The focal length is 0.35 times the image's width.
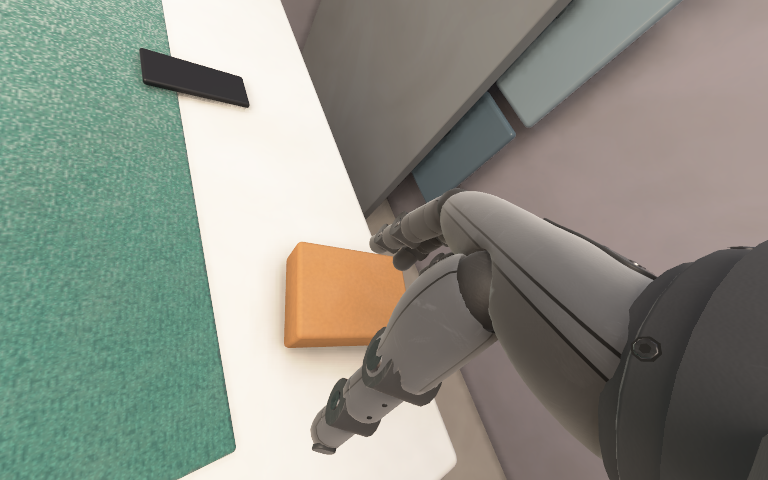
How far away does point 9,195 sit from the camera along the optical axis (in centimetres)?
27.2

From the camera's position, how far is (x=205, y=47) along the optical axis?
1.667 ft

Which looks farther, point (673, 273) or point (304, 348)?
point (304, 348)

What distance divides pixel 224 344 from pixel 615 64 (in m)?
1.254

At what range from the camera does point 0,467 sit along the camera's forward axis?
0.202 m

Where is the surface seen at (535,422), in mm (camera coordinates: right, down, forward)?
(614, 739, 1170)

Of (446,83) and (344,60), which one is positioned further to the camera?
(344,60)

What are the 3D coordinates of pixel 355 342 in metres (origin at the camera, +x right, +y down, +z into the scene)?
(-0.036, 0.129, 0.365)

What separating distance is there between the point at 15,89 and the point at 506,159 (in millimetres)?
1266

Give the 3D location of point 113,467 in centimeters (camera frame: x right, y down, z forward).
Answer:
(-21.4, 18.0, 22.8)

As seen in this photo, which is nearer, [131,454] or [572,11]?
[131,454]

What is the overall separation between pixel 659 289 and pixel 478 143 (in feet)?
3.722

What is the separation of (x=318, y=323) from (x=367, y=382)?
23.1 centimetres

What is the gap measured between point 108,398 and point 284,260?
0.208m

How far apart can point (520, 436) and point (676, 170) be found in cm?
113.4

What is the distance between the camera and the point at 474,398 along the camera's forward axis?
1.388 m

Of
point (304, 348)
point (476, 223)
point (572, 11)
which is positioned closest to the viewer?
point (476, 223)

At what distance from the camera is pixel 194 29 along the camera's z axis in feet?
1.689

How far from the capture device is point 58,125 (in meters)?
0.323

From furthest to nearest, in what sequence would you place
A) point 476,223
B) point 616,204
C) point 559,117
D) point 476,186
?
point 476,186, point 559,117, point 616,204, point 476,223

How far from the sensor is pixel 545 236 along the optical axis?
0.249 ft

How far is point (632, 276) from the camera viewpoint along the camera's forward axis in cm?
6.2

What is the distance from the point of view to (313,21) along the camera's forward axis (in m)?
1.756
